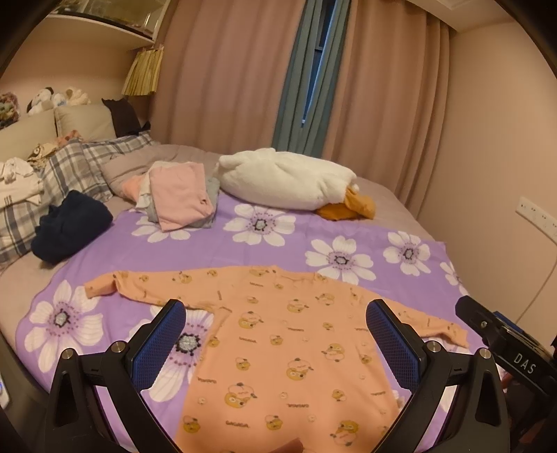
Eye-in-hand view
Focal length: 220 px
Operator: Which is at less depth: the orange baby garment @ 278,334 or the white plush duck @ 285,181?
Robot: The orange baby garment
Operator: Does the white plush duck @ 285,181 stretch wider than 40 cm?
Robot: Nope
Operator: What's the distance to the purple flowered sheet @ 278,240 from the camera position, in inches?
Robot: 26.8 in
